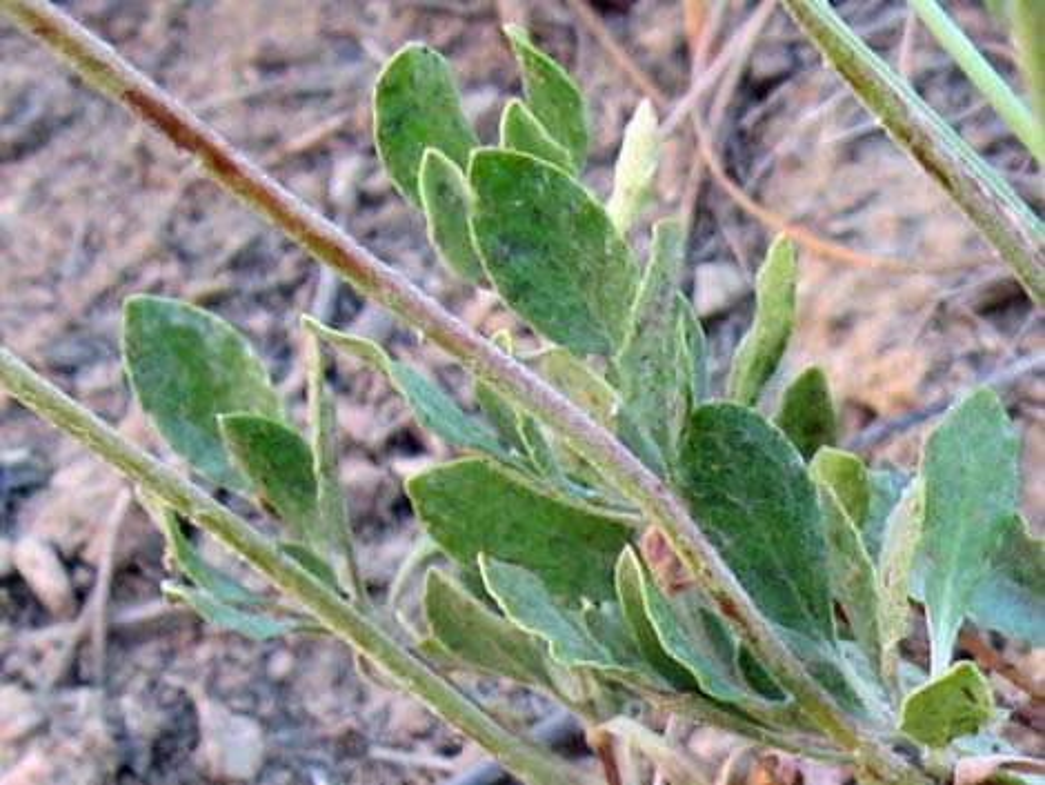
Q: Find the real distance, not the image one, between the small pebble at pixel <45, 574> and the green leaf at pixel <963, 510>. Report lengths in millimeters. Just the number.
A: 119
Q: Which object lies further away from the lens, the green leaf at pixel <963, 510> or the small pebble at pixel <45, 574>?
A: small pebble
Q: What is the depth value of the spot at <616, 92>? Report lengths in millimeters. Just the number.
A: 401
Q: Compute the depth of the spot at <387, 539> in camera coordinates. Report lengths in millimeters. Just the number.
A: 345
Q: please estimate depth for the spot at <192, 36>
Report lengths in millimeters. Just the number.
A: 420
Q: In the actual world, the spot at <281, 76> is how far from the spot at <192, 36>? Report lengths in millimeters. Just the number.
A: 15
Q: Report the point-to-point distance between the spot at <387, 539> and the spot at <616, 92>. Report lengths in millimeters. Just the number.
A: 83
